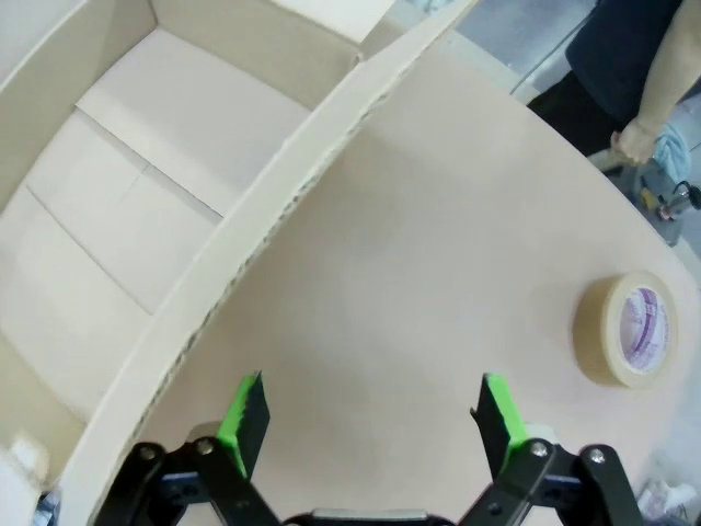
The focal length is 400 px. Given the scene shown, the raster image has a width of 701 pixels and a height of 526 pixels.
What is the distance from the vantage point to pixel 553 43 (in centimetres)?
151.6

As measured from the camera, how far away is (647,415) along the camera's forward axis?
32.0 centimetres

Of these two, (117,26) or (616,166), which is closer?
(117,26)

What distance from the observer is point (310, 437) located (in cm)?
28.7

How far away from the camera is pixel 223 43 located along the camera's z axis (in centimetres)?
30.0

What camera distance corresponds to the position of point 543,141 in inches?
13.88

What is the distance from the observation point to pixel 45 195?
287 mm

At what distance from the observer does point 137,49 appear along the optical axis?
1.049ft

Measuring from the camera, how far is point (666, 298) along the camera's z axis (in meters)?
0.292

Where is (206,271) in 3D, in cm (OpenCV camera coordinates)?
(-7.6, 0.0, 19.7)

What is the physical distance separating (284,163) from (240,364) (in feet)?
0.528

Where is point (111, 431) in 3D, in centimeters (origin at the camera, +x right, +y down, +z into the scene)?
(-13.2, 8.8, 17.5)

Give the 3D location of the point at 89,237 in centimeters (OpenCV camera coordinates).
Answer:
(-22.7, -3.0, 28.7)

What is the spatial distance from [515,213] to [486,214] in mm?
30

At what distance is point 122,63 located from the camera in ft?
1.033

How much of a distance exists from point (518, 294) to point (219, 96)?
323 mm

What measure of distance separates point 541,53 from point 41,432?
6.773 ft

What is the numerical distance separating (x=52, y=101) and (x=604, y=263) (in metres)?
0.565

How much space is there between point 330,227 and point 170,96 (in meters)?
0.199

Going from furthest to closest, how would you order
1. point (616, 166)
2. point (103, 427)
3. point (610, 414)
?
1. point (616, 166)
2. point (610, 414)
3. point (103, 427)

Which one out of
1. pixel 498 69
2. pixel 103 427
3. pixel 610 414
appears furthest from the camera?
pixel 498 69

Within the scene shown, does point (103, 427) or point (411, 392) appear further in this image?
point (411, 392)
